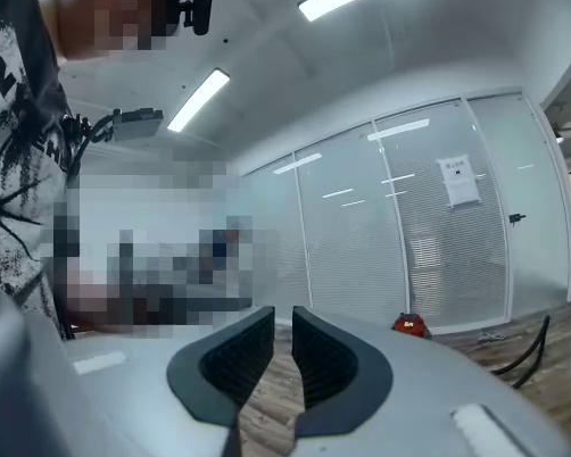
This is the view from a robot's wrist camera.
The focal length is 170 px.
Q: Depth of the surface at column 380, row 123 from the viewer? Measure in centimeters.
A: 163.3
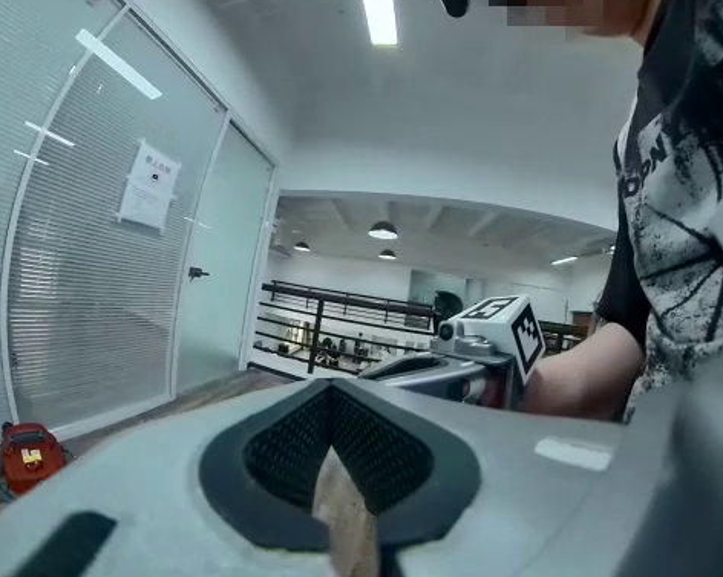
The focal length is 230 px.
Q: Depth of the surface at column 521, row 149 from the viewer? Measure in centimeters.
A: 216.4
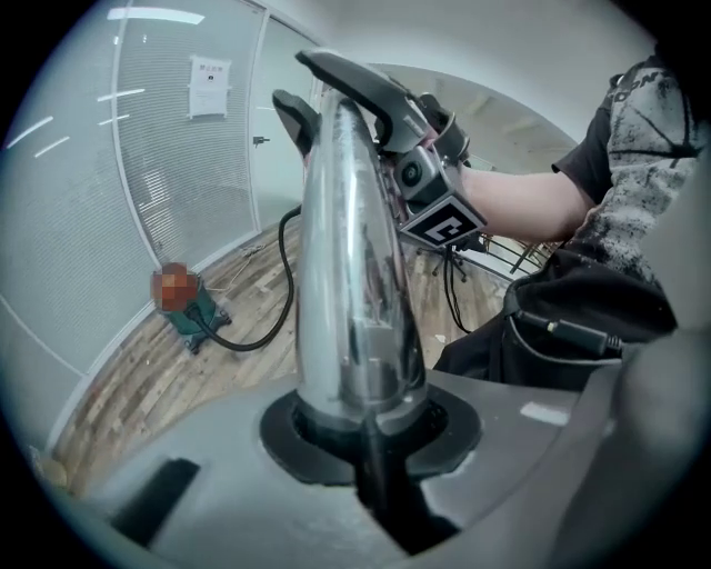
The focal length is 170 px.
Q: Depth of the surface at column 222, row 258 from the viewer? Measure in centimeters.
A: 136.5
